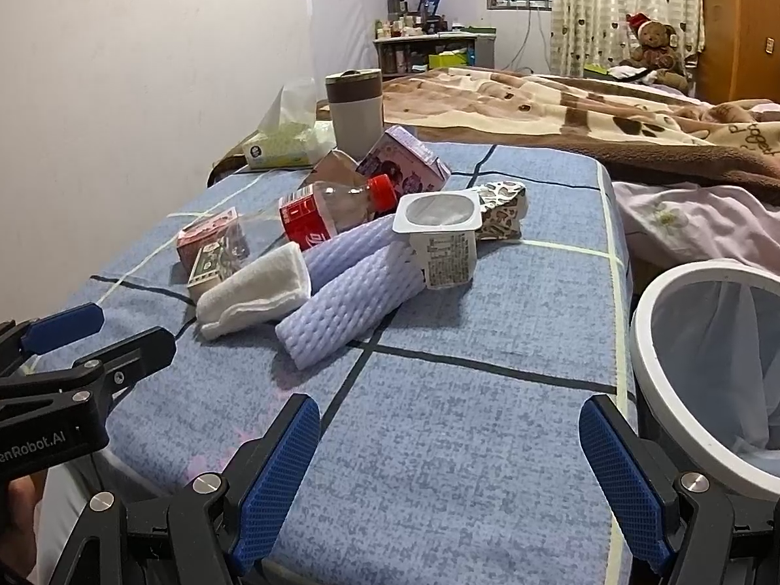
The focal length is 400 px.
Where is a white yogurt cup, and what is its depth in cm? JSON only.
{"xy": [439, 237], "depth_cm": 28.3}
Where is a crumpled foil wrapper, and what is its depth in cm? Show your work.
Location: (501, 208)
Edges: (498, 181), (504, 240)
Span in pixels = √((504 − 498)² + (240 − 181)²) = 59 px
Physical span ≈ 5.5 cm
Depth = focal length × physical span / span in pixels = 400 × 5.5 / 59 = 37.3 cm
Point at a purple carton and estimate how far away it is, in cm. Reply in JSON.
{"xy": [400, 162], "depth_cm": 34.1}
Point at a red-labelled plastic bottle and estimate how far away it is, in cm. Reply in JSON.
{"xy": [325, 214], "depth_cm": 30.3}
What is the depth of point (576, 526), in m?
0.159
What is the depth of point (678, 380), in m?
0.328
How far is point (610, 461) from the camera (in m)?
0.090
